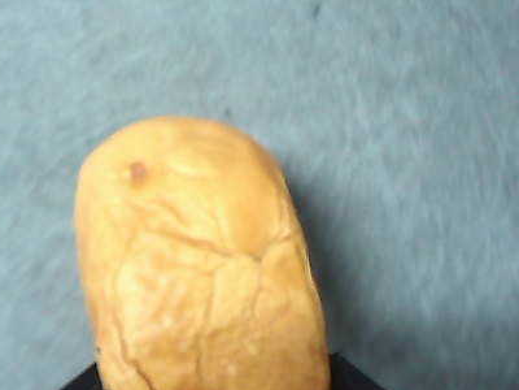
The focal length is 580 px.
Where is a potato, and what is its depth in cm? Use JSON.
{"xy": [204, 328], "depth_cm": 10.2}
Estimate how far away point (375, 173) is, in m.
0.158
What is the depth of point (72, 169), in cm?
15.7
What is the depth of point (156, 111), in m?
0.160
